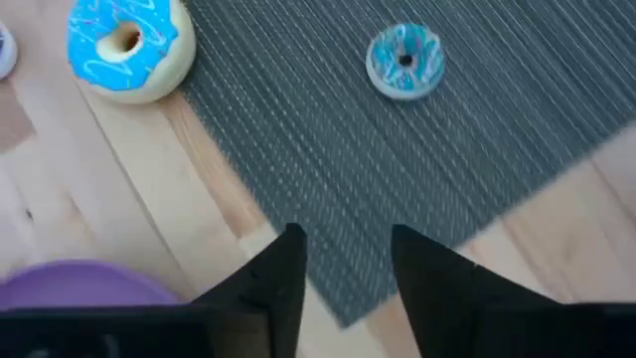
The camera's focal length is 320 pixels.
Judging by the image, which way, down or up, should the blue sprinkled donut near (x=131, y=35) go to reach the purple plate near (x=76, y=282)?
down

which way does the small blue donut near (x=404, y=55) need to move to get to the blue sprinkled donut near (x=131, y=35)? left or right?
left

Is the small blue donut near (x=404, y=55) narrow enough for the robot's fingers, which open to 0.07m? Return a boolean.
true

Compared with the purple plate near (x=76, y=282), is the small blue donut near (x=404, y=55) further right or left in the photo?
right

